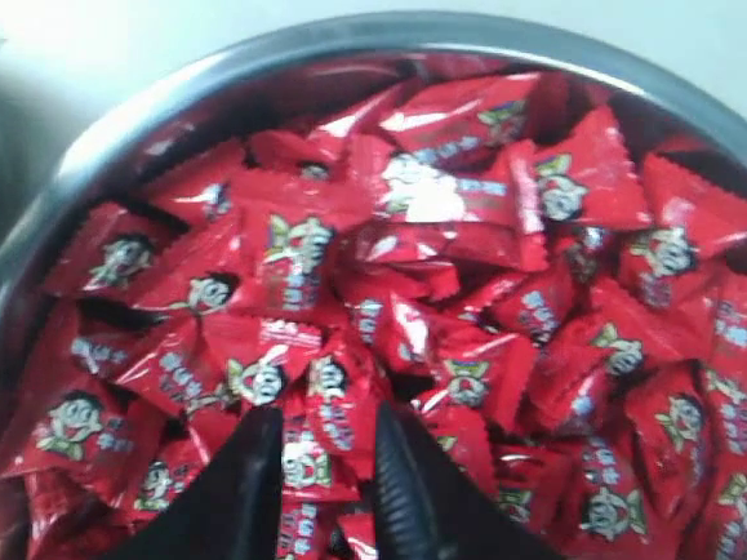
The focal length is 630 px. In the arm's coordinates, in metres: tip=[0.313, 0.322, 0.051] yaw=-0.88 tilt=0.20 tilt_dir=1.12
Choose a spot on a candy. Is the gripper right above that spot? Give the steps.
Candy: pixel (118, 243)
Going straight down, the gripper lands at: (340, 385)
Error right in the image: about -0.055 m
Error up in the image: about 0.032 m
Image right, in the arm's axes = (cos(yaw), sin(yaw)) = (cos(-0.88), sin(-0.88)) = (0.637, -0.771)
Image up, in the arm's axes = (-sin(yaw), cos(yaw)) = (0.771, 0.637)
Move = error right * image right + error up * image up = -0.055 * (0.637, -0.771) + 0.032 * (0.771, 0.637) = (-0.010, 0.063) m
Goal = tip + move = (0.313, 0.322) + (-0.010, 0.063) = (0.303, 0.385) m
Distance to move = sqrt((-0.010)^2 + 0.063^2) = 0.064 m
Lined up (within 0.02 m)? 0.064 >= 0.02, so no
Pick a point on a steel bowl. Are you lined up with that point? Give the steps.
Steel bowl: pixel (292, 71)
Going straight down, the gripper lands at: (340, 385)
Error right in the image: about -0.013 m
Error up in the image: about 0.073 m
Image right, in the arm's axes = (cos(yaw), sin(yaw)) = (cos(-0.88), sin(-0.88)) = (0.637, -0.771)
Image up, in the arm's axes = (-sin(yaw), cos(yaw)) = (0.771, 0.637)
Move = error right * image right + error up * image up = -0.013 * (0.637, -0.771) + 0.073 * (0.771, 0.637) = (0.048, 0.057) m
Goal = tip + move = (0.313, 0.322) + (0.048, 0.057) = (0.361, 0.379) m
Distance to move = sqrt(0.048^2 + 0.057^2) = 0.075 m
Lined up (within 0.02 m)? 0.075 >= 0.02, so no
